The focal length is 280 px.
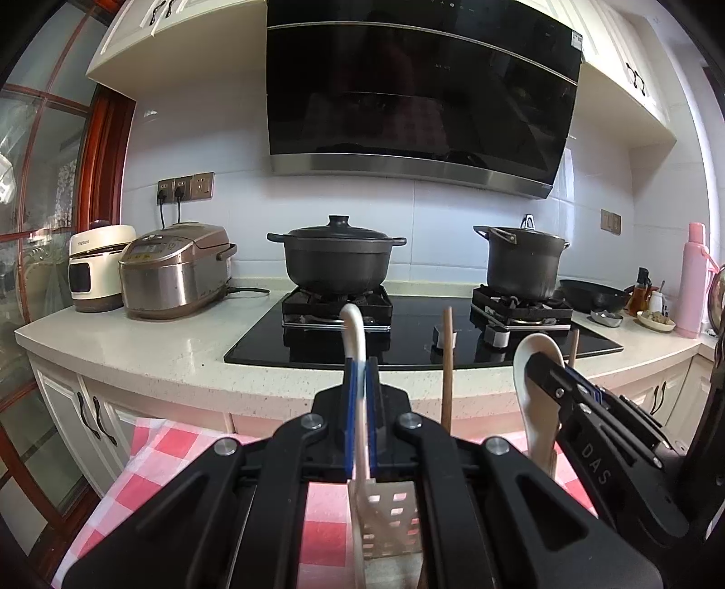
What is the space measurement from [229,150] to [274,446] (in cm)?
99.4

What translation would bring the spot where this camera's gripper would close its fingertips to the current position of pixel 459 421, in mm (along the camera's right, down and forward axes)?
(133, 132, 209)

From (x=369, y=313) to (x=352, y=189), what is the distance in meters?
0.475

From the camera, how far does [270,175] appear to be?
0.813m

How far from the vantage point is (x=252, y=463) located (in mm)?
65

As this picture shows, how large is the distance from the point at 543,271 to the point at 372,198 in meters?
0.548

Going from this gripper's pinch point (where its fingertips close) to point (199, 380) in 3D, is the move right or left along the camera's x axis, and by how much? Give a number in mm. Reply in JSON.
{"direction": "left", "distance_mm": 219}

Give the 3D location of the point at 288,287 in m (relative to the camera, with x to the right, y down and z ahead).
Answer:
(-0.231, -0.034, 0.868)

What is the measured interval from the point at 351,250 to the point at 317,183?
440mm

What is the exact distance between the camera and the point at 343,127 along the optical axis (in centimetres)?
64.7

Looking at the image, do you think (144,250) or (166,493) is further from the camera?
(144,250)

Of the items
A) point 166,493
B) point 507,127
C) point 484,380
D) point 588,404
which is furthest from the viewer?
point 507,127

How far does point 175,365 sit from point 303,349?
0.211m

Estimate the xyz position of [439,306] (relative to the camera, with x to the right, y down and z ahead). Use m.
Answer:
(0.208, 0.022, 0.727)

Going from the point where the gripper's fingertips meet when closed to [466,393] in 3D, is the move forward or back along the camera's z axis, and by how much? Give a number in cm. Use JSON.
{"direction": "forward", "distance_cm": 19.7}

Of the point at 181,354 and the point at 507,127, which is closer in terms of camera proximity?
the point at 181,354

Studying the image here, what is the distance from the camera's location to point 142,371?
0.314 metres

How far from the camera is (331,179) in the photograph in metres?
0.825

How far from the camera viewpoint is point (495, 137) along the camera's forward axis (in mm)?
646

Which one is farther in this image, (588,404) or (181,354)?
(181,354)

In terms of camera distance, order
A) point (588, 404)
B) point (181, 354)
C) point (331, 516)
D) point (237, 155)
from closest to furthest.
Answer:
point (588, 404)
point (331, 516)
point (181, 354)
point (237, 155)

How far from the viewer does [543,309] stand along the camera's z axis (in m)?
0.550

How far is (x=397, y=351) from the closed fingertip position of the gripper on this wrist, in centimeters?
32.8

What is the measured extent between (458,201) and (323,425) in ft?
3.006

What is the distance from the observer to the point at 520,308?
55.7 centimetres

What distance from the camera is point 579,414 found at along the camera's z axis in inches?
3.29

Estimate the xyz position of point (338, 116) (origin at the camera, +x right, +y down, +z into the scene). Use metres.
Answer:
(-0.060, -0.479, 0.626)
